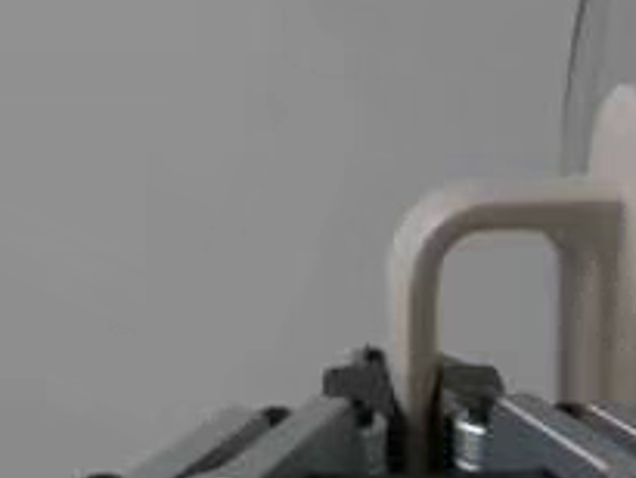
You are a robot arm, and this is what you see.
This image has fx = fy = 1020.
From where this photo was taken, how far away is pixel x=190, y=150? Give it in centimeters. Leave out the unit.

62.1

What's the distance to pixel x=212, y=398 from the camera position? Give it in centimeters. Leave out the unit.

64.4

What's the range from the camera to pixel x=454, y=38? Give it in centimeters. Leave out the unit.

58.1

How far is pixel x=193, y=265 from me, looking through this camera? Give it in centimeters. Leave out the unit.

63.2

